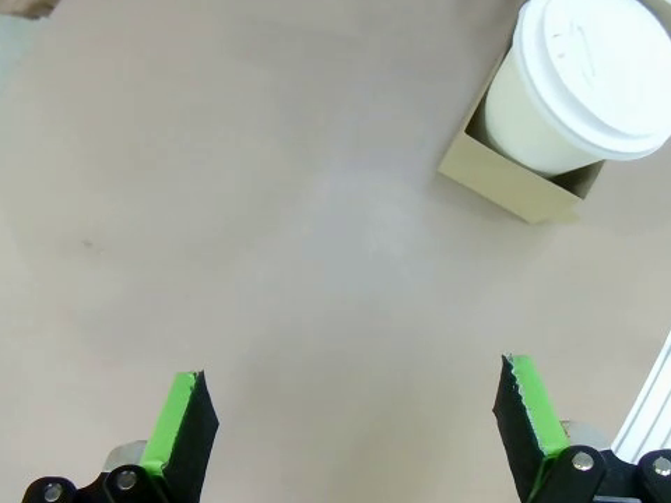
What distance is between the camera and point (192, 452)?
11.7cm

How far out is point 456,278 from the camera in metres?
0.36

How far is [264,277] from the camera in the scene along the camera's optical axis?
1.192 ft

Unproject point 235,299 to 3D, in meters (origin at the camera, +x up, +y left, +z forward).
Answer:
(-0.035, 0.073, 0.363)

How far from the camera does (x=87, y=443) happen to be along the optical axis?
357mm

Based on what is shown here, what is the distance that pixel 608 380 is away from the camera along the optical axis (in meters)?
0.35

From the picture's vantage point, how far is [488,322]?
357 mm

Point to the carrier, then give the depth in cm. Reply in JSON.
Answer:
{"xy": [501, 180], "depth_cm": 31.4}

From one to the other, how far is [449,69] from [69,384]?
15.46 inches

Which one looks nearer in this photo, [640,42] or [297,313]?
[640,42]

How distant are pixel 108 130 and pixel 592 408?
444 mm

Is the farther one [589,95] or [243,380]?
[243,380]

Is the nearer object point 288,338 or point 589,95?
point 589,95

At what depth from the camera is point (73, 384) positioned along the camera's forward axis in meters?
0.36

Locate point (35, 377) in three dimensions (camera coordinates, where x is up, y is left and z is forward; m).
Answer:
(-0.105, 0.249, 0.361)

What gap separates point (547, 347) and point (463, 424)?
3.36 inches

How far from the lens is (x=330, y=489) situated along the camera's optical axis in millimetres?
351

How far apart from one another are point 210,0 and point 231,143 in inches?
5.17
